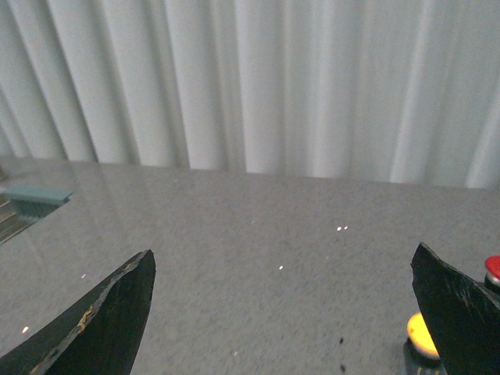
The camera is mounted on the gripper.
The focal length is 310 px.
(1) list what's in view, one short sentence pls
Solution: Two dark gripper fingers, a speckled grey surface, pale vertical folds or panels behind it, two capped items at the right and a greenish object at the left.
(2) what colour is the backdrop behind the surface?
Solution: It's a pale grey or off-white.
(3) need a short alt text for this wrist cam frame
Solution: Gripper over a speckled grey surface
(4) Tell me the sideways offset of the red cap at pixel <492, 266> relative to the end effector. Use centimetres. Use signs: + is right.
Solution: 23.5
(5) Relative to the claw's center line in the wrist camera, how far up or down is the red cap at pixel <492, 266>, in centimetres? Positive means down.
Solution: 15.1
